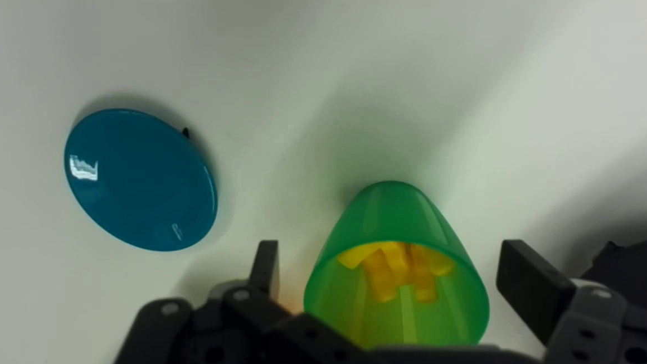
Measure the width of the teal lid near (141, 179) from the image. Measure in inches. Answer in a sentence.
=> The span of the teal lid near (141, 179) from edge to edge is 3.8 inches.
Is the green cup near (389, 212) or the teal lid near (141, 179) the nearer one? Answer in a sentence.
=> Depth-wise, of the green cup near (389, 212) and the teal lid near (141, 179), the nearer is the green cup.
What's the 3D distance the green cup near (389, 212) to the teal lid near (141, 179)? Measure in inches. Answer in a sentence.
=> The teal lid near (141, 179) lies at a distance from the green cup near (389, 212) of about 6.0 inches.
